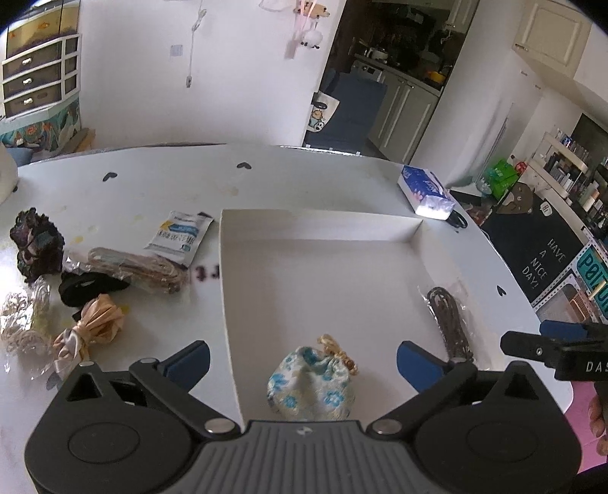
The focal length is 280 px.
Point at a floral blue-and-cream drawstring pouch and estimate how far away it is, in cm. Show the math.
Pixel: (312, 380)
Endpoints: (270, 376), (351, 378)
Apparent size = √((351 - 270)² + (378 - 376)²) = 81 px
Physical size ≈ 6.8 cm
Distance from the camera = focal length × physical size / apparent size = 280 × 6.8 / 81 = 23.5 cm
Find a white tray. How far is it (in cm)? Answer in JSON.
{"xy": [315, 219], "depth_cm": 37.6}
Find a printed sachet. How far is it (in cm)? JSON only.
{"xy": [181, 236], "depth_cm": 33.7}
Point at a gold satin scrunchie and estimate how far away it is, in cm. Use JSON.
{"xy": [95, 323], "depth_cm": 21.6}
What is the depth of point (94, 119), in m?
0.908
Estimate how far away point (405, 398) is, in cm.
27.6
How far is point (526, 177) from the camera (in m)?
1.194
